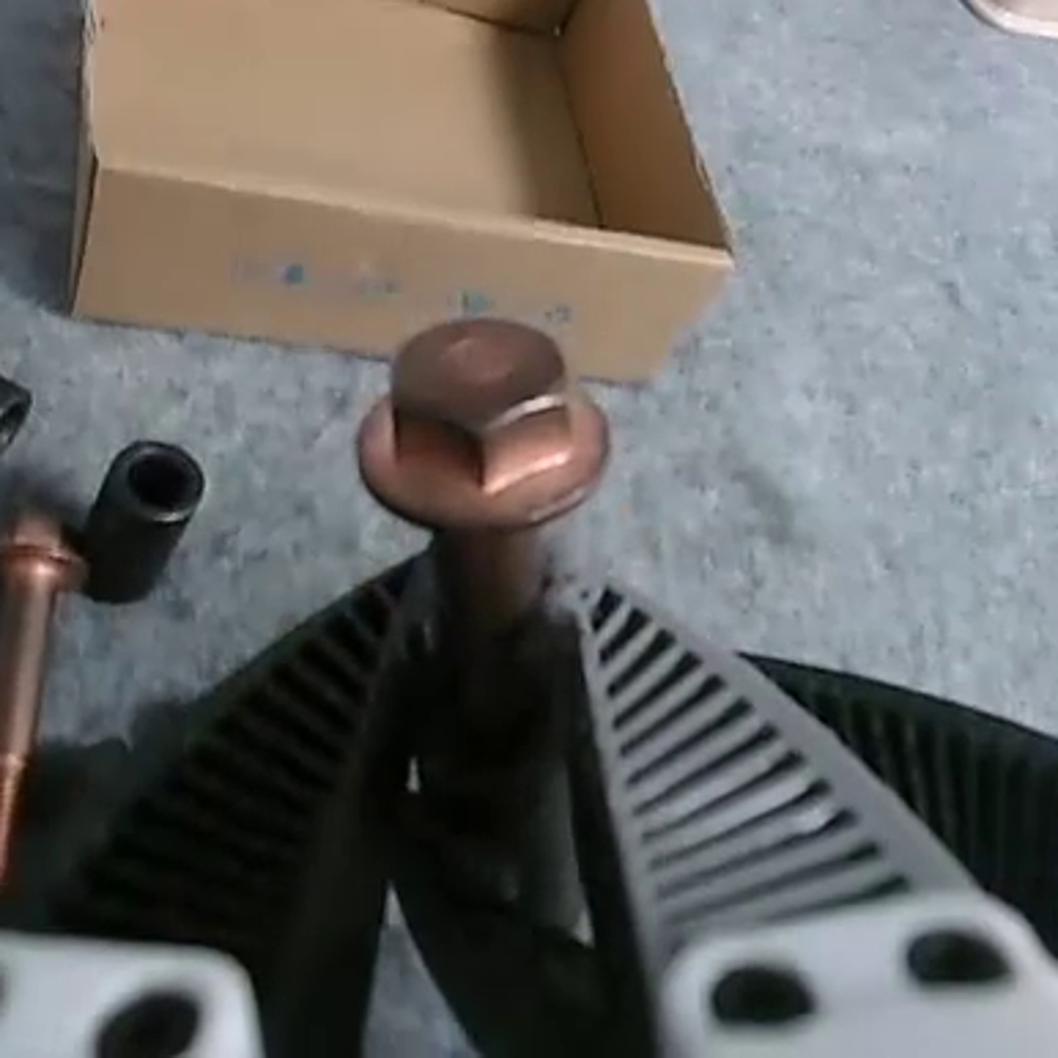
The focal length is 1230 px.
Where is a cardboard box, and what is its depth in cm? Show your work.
Position in the image: (385, 105)
Edges: (87, 41), (678, 103)
Span in pixels = √((678 - 87)² + (103 - 41)²) = 594 px
Actual span ≈ 15.8 cm
Depth = focal length · actual span / span in pixels = 1230 · 15.8 / 594 = 32.7 cm
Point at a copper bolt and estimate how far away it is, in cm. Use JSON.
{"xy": [37, 566], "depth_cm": 22.7}
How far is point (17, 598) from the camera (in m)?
0.223
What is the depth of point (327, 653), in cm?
11.4
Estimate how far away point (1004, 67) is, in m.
0.519
